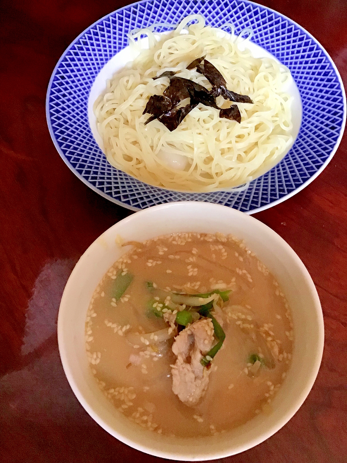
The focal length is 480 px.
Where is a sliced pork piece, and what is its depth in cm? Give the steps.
Location: (190, 361)
Opposite edges: (186, 403), (198, 320)
Size in the image = √((198 − 186)² + (403 − 320)²) = 84 px
Physical size ≈ 4.9 cm
Distance = focal length × physical size / size in the image = 480 × 4.9 / 84 = 28.0 cm
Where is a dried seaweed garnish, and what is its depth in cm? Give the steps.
Location: (194, 94)
Opposite edges: (145, 105), (247, 96)
Size in the image = √((247 − 145)² + (105 − 96)²) = 102 px
Physical size ≈ 9.3 cm
Distance = focal length × physical size / size in the image = 480 × 9.3 / 102 = 43.8 cm
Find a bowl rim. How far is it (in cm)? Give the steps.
Location: (198, 455)
Opposite edges: (61, 357), (322, 329)
Size in the image = √((322 − 61)² + (357 − 329)²) = 262 px
Physical size ≈ 14.4 cm
Distance = focal length × physical size / size in the image = 480 × 14.4 / 262 = 26.4 cm
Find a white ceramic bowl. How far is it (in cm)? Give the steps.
Location: (274, 263)
Opposite edges: (59, 315), (322, 335)
Size in the image = √((322 − 59)² + (335 − 315)²) = 264 px
Physical size ≈ 15.4 cm
Distance = focal length × physical size / size in the image = 480 × 15.4 / 264 = 28.0 cm
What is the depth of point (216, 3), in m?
0.48
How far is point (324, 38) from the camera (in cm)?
50.9
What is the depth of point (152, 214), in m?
0.30
